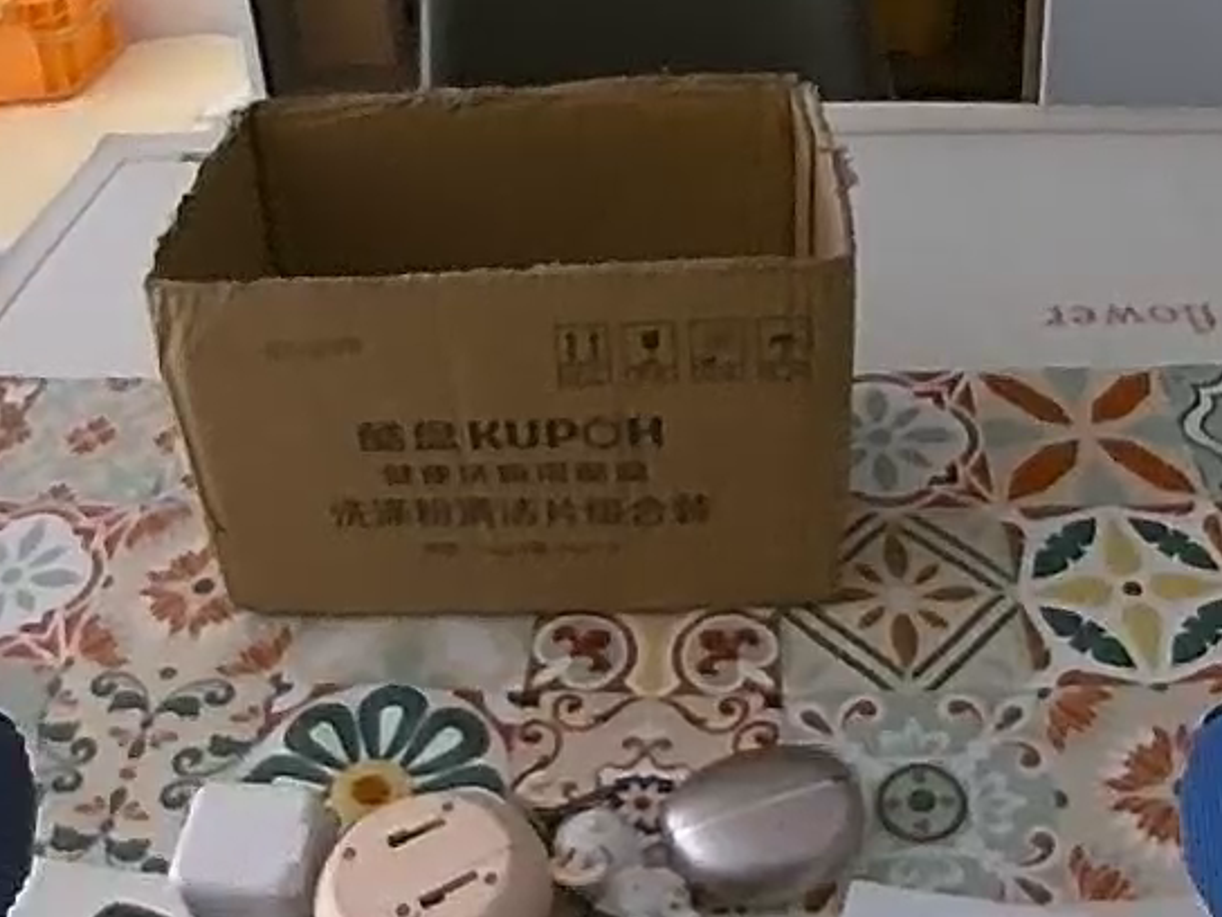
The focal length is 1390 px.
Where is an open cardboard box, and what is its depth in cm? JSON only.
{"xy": [508, 340], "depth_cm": 43.6}
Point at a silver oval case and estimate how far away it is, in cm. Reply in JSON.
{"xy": [762, 816], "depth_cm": 39.4}
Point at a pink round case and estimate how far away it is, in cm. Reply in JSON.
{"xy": [430, 902], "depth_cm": 36.5}
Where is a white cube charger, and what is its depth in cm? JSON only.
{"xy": [245, 850], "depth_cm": 39.1}
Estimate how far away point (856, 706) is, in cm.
46.2
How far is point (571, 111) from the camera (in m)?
0.541
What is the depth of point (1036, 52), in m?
1.309
